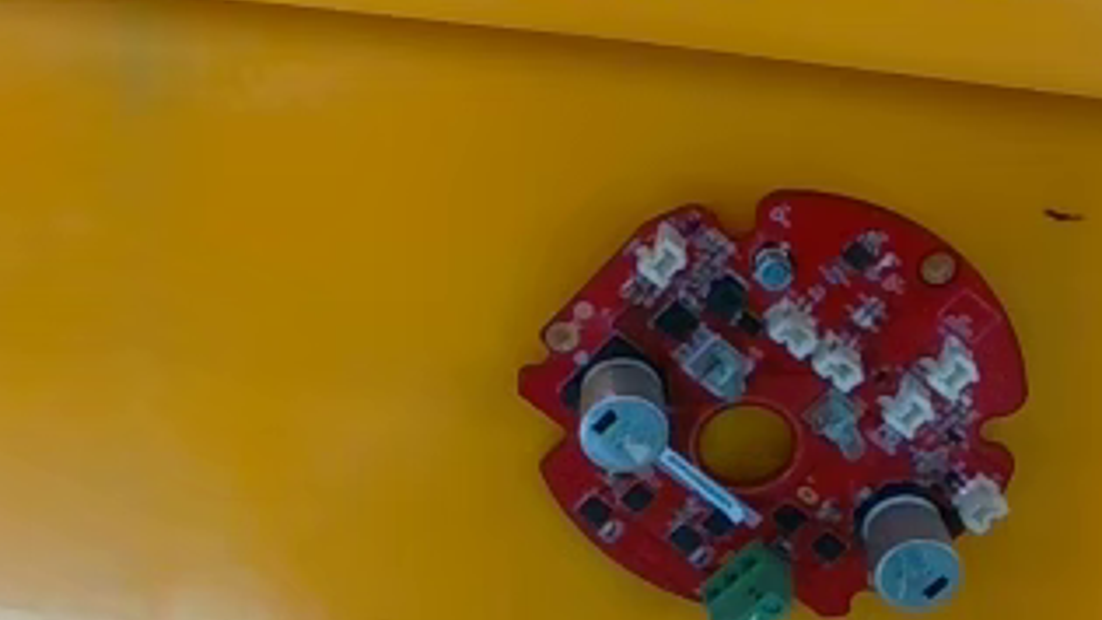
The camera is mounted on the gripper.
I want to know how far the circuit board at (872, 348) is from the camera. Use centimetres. about 26 cm
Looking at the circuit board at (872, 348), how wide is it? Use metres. about 0.09 m
